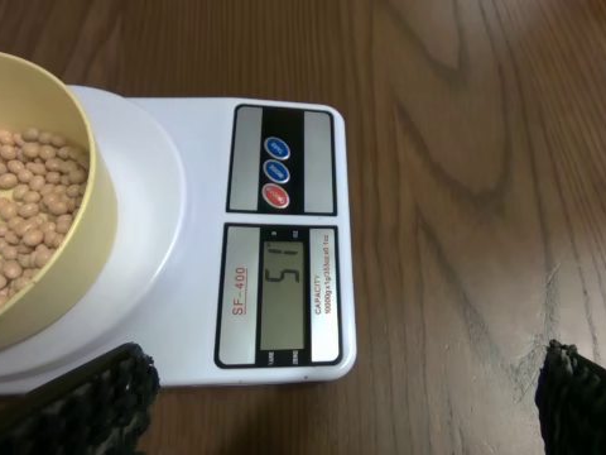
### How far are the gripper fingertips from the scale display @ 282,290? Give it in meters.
0.10

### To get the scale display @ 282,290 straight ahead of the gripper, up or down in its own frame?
down

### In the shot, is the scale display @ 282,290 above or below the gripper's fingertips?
above

